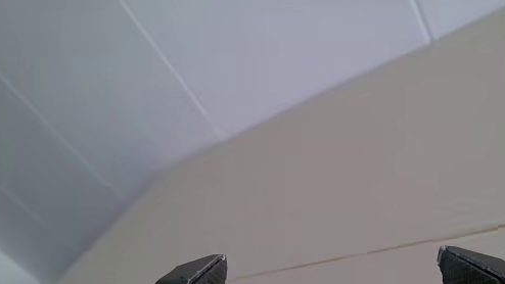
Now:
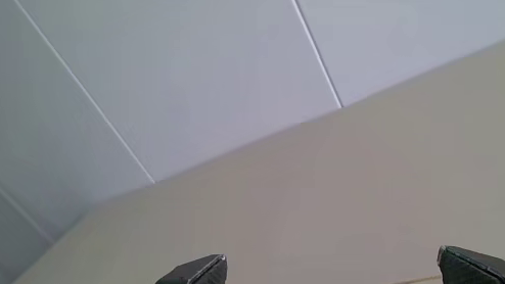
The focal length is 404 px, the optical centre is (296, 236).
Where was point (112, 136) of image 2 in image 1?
[178, 97]
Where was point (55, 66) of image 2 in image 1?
[123, 29]
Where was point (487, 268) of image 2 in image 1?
on the gripper
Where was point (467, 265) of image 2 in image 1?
on the gripper
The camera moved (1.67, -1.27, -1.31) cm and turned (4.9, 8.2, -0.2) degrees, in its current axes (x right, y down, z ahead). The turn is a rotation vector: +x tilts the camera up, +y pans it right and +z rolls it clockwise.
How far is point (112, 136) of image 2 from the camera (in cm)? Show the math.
Same point in image 1: (178, 97)
Lens distortion: small
Without the rotation = (178, 97) rotated by (-4.9, -8.2, 0.2) degrees = (117, 128)
Parallax in y = 128 − 136 = -8 px, too small to triangulate
Estimated depth ≈ 81.3 cm
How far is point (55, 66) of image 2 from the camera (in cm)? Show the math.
Same point in image 1: (123, 29)
Lens distortion: small
Without the rotation = (123, 29) rotated by (-4.9, -8.2, 0.2) degrees = (59, 57)
Parallax in y = 57 − 66 = -9 px, too small to triangulate
Estimated depth ≈ 74.7 cm
